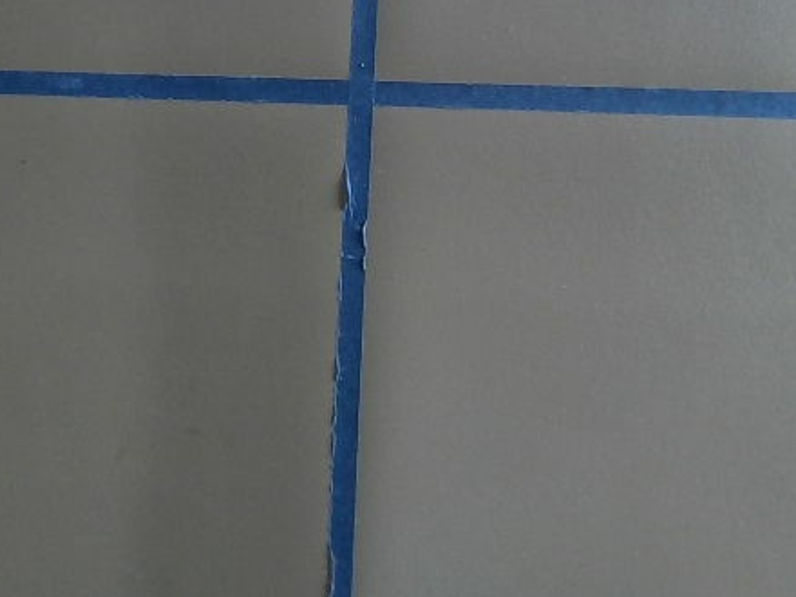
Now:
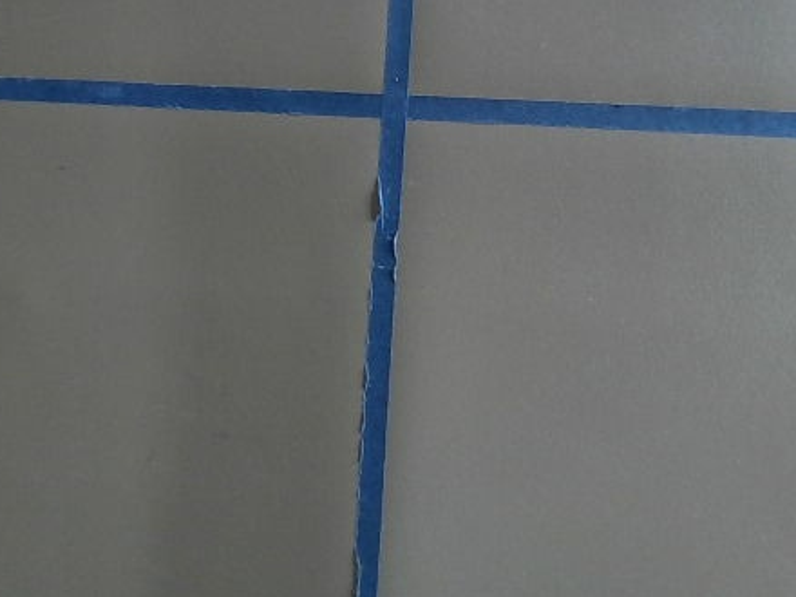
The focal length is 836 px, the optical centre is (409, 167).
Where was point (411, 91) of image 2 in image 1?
[378, 76]
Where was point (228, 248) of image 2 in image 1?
[194, 241]
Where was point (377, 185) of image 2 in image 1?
[344, 173]
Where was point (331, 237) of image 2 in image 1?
[299, 228]
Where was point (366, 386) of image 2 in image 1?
[337, 378]
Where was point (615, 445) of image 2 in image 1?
[591, 433]
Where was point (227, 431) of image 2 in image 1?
[196, 427]
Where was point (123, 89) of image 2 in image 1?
[84, 80]
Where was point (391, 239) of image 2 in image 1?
[360, 229]
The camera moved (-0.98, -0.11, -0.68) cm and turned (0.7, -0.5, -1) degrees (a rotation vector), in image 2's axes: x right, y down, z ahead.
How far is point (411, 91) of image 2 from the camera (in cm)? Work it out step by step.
Match in image 1: (378, 76)
Lens distortion: small
Without the rotation = (378, 76) rotated by (-0.7, 0.5, 1) degrees = (387, 86)
Disparity in x = 387 - 411 = -24 px
Pixels from centre = 387 - 409 = -22 px
Depth = (focal length * move right - pixels from centre * move ahead) / disparity = (836 * (-0.98) - (-22) * (-0.68)) / (-24) = (-819.28 - 14.96) / (-24) = -834.24 / (-24) = 34.8 cm
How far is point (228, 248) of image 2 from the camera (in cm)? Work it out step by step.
Match in image 1: (194, 241)
Lens distortion: small
Without the rotation = (194, 241) rotated by (-0.7, 0.5, 1) degrees = (200, 247)
Disparity in x = 200 - 228 = -28 px
Pixels from centre = 200 - 409 = -209 px
Depth = (focal length * move right - pixels from centre * move ahead) / disparity = (836 * (-0.98) - (-209) * (-0.68)) / (-28) = (-819.28 - 142.12) / (-28) = -961.4 / (-28) = 34.3 cm
